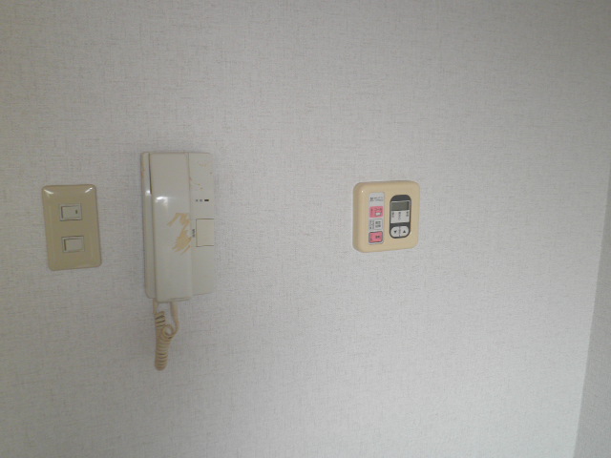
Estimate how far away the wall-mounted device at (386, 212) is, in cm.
80.2
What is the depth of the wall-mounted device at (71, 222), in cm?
64.9
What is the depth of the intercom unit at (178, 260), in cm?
68.4
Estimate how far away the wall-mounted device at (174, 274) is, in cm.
68.4
